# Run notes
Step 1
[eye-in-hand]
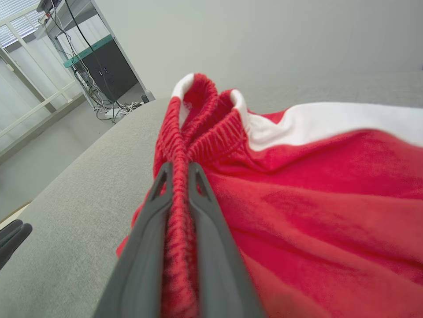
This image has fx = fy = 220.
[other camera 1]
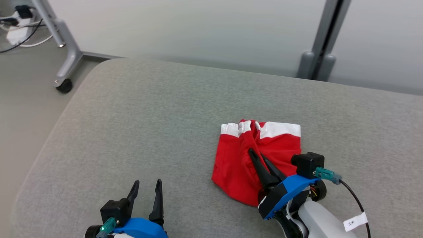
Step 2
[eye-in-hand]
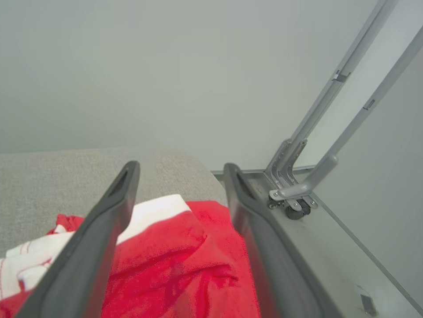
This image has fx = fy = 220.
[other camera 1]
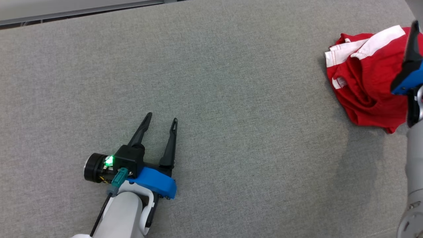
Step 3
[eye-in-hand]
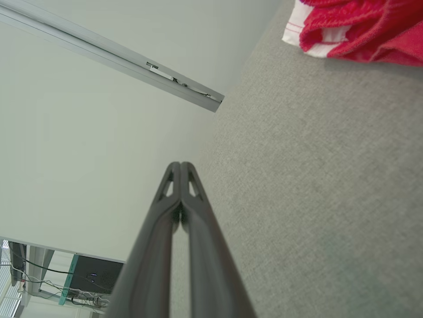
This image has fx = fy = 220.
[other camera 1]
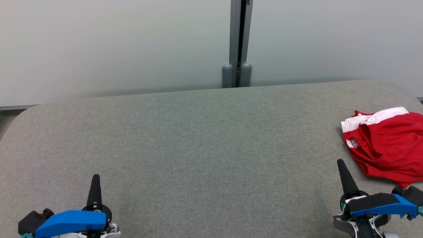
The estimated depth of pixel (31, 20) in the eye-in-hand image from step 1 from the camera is 179 centimeters.
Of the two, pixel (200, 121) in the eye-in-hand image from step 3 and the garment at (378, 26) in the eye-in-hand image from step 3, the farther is pixel (200, 121) in the eye-in-hand image from step 3.
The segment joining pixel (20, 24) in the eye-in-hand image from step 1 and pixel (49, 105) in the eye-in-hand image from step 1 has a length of 77 centimeters.
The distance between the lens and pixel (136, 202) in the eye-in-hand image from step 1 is 24 centimeters.
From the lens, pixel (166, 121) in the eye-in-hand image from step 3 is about 70 centimeters away.
